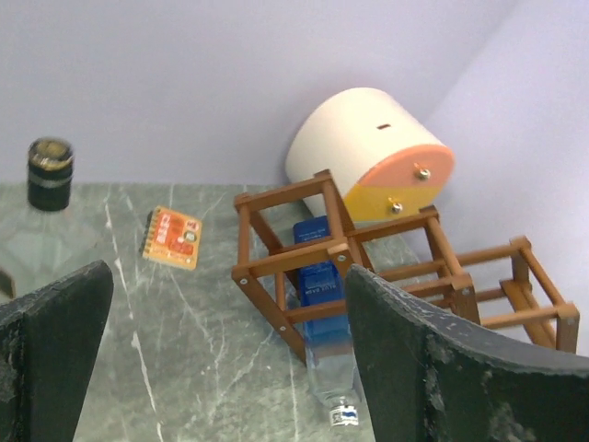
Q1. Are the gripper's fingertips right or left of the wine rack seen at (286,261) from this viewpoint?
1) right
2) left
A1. 2)

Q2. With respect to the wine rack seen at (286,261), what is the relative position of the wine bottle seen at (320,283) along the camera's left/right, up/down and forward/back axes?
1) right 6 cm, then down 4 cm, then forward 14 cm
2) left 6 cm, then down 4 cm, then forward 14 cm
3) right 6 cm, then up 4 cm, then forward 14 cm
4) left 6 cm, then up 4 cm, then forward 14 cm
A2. 1)

